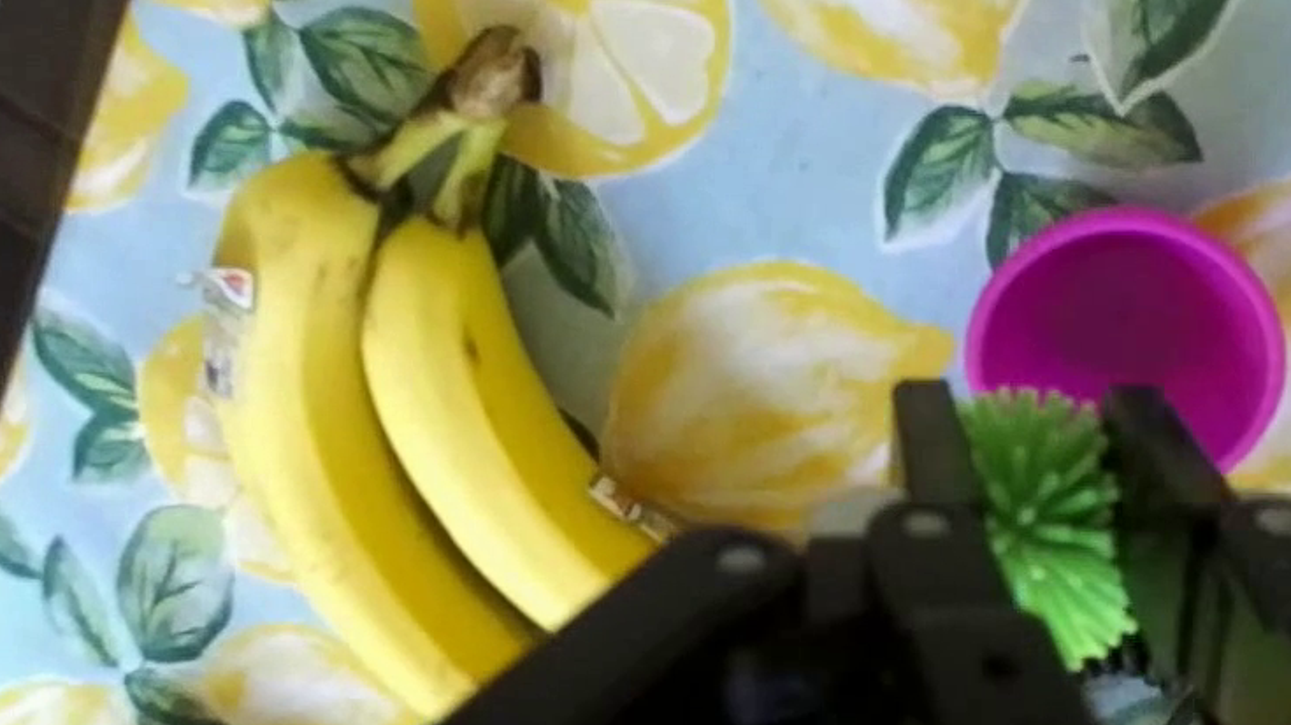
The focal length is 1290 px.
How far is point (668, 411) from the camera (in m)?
0.32
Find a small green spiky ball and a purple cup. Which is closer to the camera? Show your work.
Small green spiky ball: at (1037, 436), depth ≈ 16.7 cm
Purple cup: at (1123, 304), depth ≈ 27.0 cm
Depths: 16.7 < 27.0
Closer to the camera: small green spiky ball
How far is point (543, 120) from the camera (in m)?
0.30
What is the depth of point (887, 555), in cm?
12.3
